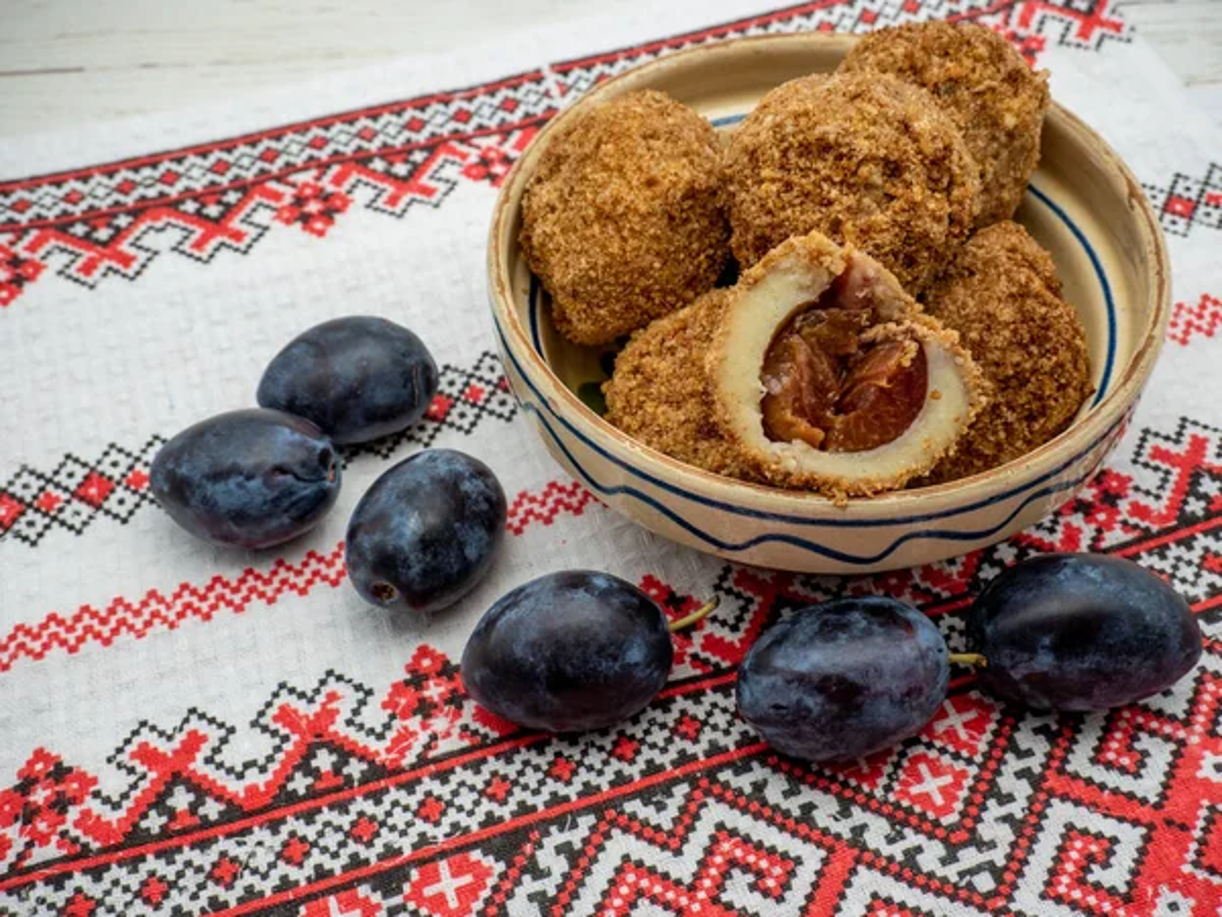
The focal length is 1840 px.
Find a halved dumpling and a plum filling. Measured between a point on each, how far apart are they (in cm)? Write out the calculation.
Halved dumpling: at (836, 373), depth ≈ 38.7 cm
Plum filling: at (840, 375), depth ≈ 38.6 cm
Offset across the image ≈ 0.1 cm
Depth offset = 38.7 - 38.6 = 0.1 cm
Distance = √(offset across the image² + depth offset²) = √(0.1² + 0.1²) = 0.1 cm
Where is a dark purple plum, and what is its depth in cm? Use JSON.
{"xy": [1082, 632], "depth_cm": 38.8}
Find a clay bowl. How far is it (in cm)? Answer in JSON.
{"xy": [880, 524], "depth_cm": 38.1}
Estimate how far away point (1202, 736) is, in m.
0.405
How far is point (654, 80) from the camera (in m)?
0.458
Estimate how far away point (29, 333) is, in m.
0.498
